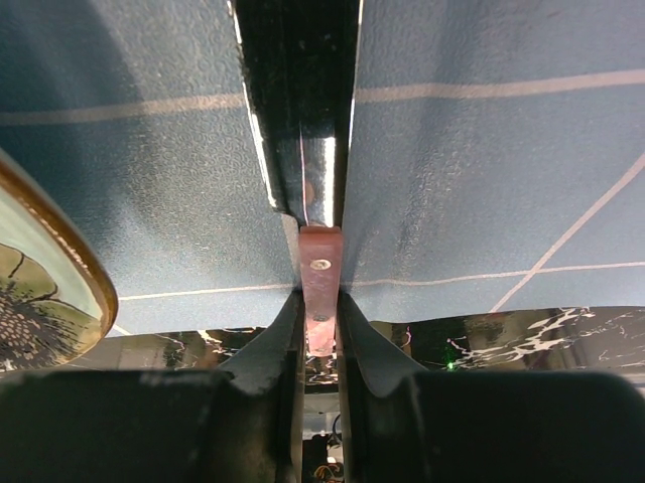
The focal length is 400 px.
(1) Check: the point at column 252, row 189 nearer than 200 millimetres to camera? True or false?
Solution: True
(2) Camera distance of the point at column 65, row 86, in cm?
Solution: It's about 6.3 centimetres away.
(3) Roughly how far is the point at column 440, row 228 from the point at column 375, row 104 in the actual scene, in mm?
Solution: Straight line: 50 millimetres.
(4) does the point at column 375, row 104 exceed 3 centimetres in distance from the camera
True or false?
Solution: True
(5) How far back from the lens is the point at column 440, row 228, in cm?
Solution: Roughly 10.9 centimetres from the viewpoint.
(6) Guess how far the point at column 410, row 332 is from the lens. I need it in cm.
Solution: I'd say 20.6 centimetres.
